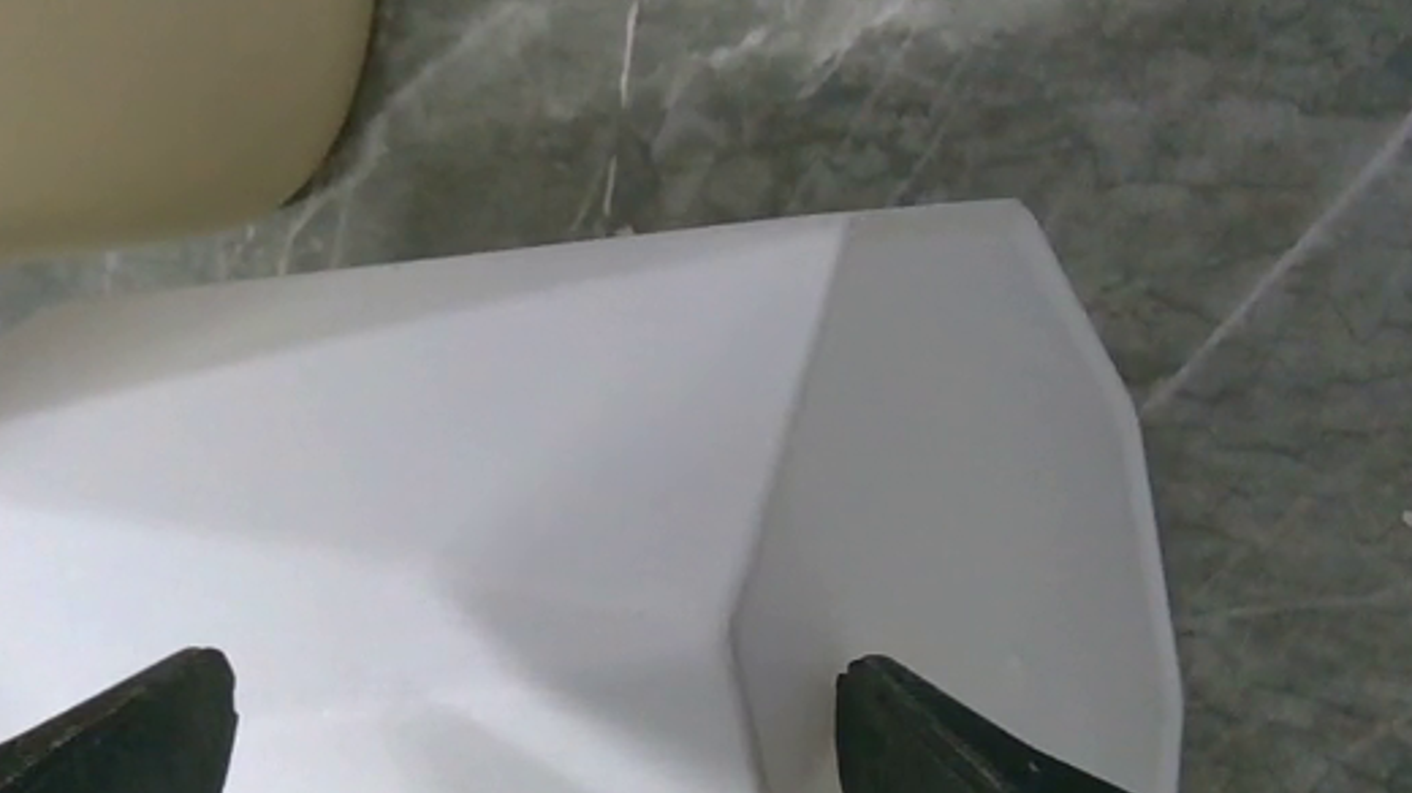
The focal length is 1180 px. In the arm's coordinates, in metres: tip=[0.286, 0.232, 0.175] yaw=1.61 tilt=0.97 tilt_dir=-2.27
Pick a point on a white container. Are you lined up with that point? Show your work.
White container: at (544, 495)
Where the gripper would land if it went straight down: (535, 676)
Offset right in the image ≈ -0.014 m
Offset up in the image ≈ 0.019 m
Image right, in the arm's axes = (cos(yaw), sin(yaw)) = (cos(1.61), sin(1.61)) = (-0.039, 0.999)
Image up, in the arm's axes = (-sin(yaw), cos(yaw)) = (-0.999, -0.039)
Move = offset right · image right + offset up · image up = -0.014 · (-0.039, 0.999) + 0.019 · (-0.999, -0.039) = (-0.018, -0.015) m
Target = tip + move = (0.286, 0.232) + (-0.018, -0.015) = (0.268, 0.217) m
Length of the move = √((-0.018)² + (-0.015)²) = 0.023 m
Lined up (within 0.02 m)? 0.023 ≥ 0.02, so no
